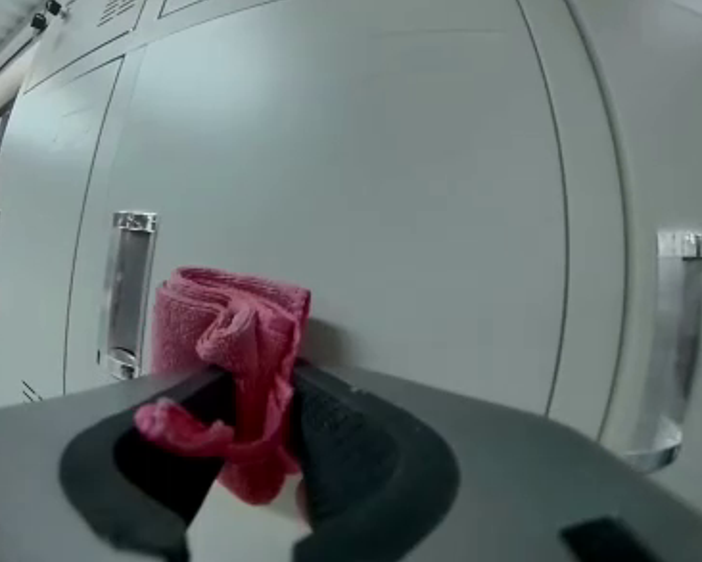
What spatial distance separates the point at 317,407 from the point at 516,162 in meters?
0.122

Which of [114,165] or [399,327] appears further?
[114,165]

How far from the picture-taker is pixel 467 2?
4.51 inches

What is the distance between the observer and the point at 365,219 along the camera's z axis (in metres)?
0.125

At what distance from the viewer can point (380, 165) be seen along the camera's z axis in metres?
0.123

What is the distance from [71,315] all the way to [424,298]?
0.231 metres

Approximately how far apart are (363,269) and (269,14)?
0.166 meters

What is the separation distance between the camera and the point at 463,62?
0.117 metres

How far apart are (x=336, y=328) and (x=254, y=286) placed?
0.130 ft

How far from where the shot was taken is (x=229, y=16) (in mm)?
132

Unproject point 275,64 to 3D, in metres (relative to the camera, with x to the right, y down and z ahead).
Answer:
(-0.036, -0.119, 0.129)

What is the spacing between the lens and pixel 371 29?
0.122 metres

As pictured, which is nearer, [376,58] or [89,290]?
[376,58]

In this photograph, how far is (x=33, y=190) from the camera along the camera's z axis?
6.36 inches

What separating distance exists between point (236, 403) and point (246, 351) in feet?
0.072

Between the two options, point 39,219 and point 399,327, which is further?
point 39,219

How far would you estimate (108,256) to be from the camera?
0.145 m

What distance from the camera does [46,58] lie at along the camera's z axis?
17.0 cm

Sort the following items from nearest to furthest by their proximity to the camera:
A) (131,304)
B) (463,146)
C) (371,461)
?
(371,461) < (463,146) < (131,304)

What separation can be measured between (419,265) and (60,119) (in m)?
0.334

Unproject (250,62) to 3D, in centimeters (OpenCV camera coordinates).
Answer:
(-5.2, -12.6, 13.0)

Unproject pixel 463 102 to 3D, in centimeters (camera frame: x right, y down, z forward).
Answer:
(5.5, -7.7, 11.8)

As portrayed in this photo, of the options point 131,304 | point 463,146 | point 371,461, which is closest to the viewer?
point 371,461
